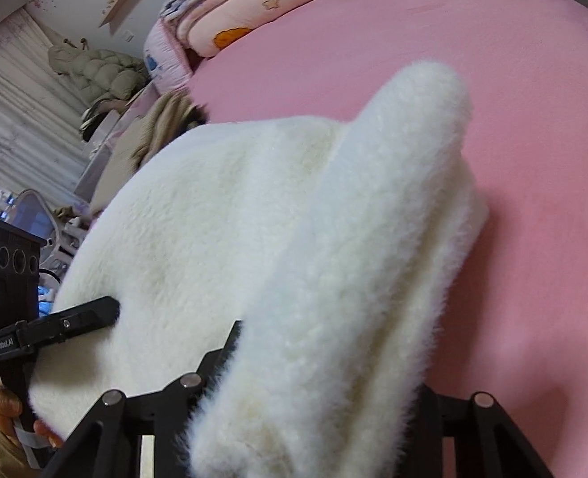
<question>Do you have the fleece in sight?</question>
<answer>Yes</answer>
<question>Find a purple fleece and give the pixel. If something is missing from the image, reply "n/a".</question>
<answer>n/a</answer>
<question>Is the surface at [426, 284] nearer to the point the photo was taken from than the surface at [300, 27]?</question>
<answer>Yes</answer>
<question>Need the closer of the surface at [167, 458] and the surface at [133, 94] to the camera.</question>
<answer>The surface at [167, 458]</answer>
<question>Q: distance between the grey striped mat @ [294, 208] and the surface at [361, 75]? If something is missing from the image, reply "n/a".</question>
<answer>n/a</answer>
